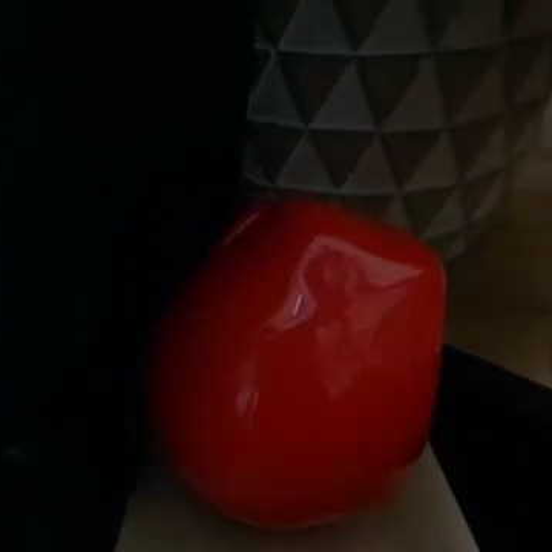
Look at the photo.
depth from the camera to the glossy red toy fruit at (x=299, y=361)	0.073 meters
